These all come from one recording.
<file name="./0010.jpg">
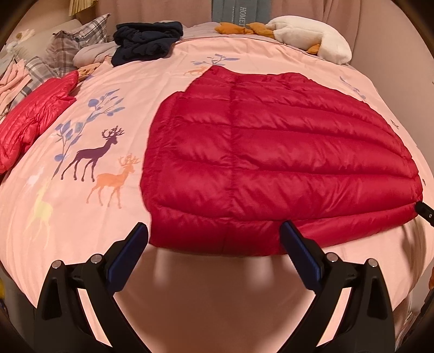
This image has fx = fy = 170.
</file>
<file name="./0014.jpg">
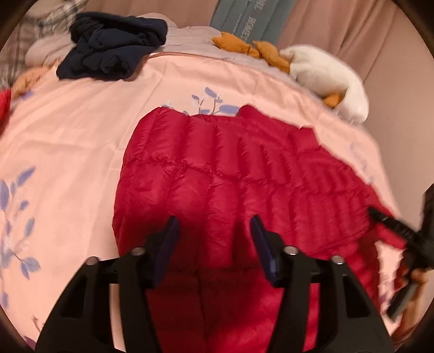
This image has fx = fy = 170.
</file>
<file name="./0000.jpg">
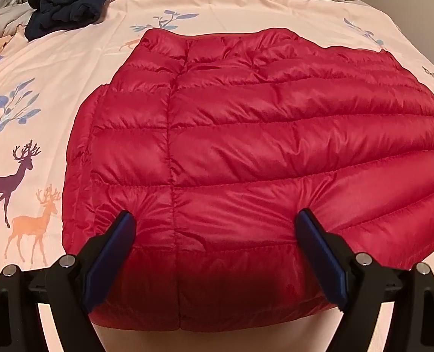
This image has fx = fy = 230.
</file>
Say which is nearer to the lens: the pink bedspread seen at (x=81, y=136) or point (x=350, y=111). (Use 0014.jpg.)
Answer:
The pink bedspread seen at (x=81, y=136) is closer.
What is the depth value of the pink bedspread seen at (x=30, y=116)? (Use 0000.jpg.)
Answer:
Estimated at 9.3 in.
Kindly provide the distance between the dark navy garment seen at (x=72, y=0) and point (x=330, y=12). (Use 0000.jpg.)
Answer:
My estimate is 31.2 in.
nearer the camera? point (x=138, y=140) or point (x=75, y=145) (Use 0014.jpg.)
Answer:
The closer one is point (x=138, y=140).
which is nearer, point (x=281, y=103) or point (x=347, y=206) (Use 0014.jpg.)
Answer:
Pretty sure it's point (x=347, y=206).
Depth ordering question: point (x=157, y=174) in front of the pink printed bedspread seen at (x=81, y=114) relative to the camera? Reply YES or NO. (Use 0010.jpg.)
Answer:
YES
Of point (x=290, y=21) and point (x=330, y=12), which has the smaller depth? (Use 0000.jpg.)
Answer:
Point (x=290, y=21) is closest.
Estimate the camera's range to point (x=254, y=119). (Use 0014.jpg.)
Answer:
I'd estimate 10.6 in.
